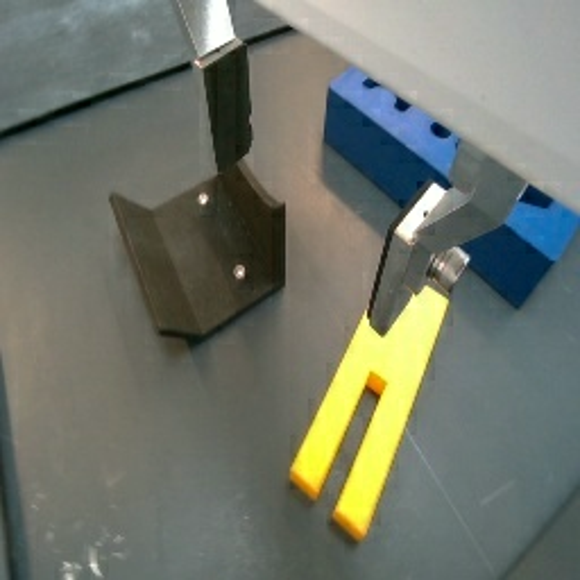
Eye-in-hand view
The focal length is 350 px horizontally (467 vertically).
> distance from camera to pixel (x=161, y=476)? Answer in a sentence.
Relative to the camera, pixel (x=161, y=476) sits at a depth of 238 mm.
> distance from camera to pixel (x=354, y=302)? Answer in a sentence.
Relative to the camera, pixel (x=354, y=302) sits at a depth of 300 mm.
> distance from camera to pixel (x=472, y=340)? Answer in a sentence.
Relative to the camera, pixel (x=472, y=340) sits at a depth of 284 mm.
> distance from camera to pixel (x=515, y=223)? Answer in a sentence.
Relative to the camera, pixel (x=515, y=223) sits at a depth of 272 mm.
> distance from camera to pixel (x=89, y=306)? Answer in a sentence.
Relative to the camera, pixel (x=89, y=306) sits at a depth of 296 mm.
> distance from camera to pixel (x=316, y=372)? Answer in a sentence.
Relative to the camera, pixel (x=316, y=372) sits at a depth of 272 mm.
